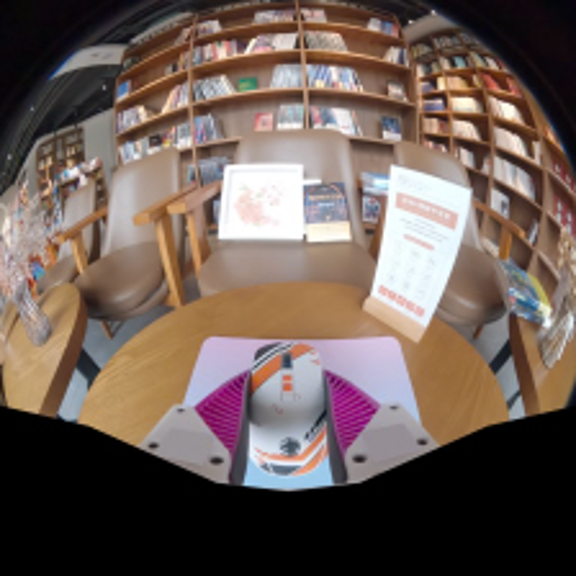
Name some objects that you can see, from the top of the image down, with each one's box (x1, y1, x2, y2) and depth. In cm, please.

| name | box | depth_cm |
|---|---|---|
| dark blue book | [381, 116, 401, 141] | 129.0 |
| brown leather chair | [170, 129, 375, 296] | 76.9 |
| brown leather chair | [393, 141, 525, 327] | 47.6 |
| brown leather chair | [62, 149, 185, 321] | 63.6 |
| white framed picture | [219, 165, 303, 239] | 75.0 |
| white menu sign | [365, 167, 471, 342] | 21.3 |
| dark blue book | [303, 183, 352, 242] | 73.2 |
| pink blue mouse pad | [183, 337, 419, 489] | 12.8 |

